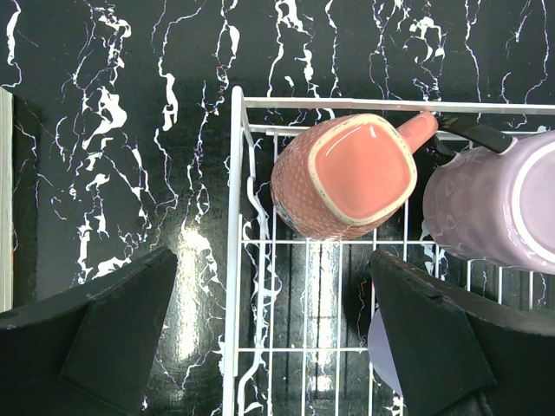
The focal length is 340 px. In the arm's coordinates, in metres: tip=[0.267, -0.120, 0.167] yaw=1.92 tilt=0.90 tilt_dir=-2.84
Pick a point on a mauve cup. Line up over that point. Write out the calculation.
Mauve cup: pixel (488, 199)
Where the gripper would land: (266, 238)
Error right in the picture ≈ 0.124 m
Error up in the picture ≈ 0.028 m
Picture right, in the arm's axes = (cos(yaw), sin(yaw)) = (cos(1.92), sin(1.92)) = (-0.342, 0.940)
Picture up, in the arm's axes = (-sin(yaw), cos(yaw)) = (-0.940, -0.342)
Move = error right × picture right + error up × picture up = 0.124 × (-0.342, 0.940) + 0.028 × (-0.940, -0.342) = (-0.069, 0.107) m
Target = tip + move = (0.267, -0.120) + (-0.069, 0.107) = (0.198, -0.013) m
Distance to move = √((-0.069)² + 0.107²) = 0.127 m
Lined up before moving (within 0.02 m)? 0.127 ≥ 0.02, so no
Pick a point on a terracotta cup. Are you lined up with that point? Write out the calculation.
Terracotta cup: pixel (345, 173)
Where the gripper would land: (266, 238)
Error right in the picture ≈ 0.034 m
Error up in the picture ≈ 0.038 m
Picture right, in the arm's axes = (cos(yaw), sin(yaw)) = (cos(1.92), sin(1.92)) = (-0.342, 0.940)
Picture up, in the arm's axes = (-sin(yaw), cos(yaw)) = (-0.940, -0.342)
Move = error right × picture right + error up × picture up = 0.034 × (-0.342, 0.940) + 0.038 × (-0.940, -0.342) = (-0.047, 0.019) m
Target = tip + move = (0.267, -0.120) + (-0.047, 0.019) = (0.220, -0.101) m
Distance to move = √((-0.047)² + 0.019²) = 0.051 m
Lined up (within 0.02 m)? 0.051 ≥ 0.02, so no
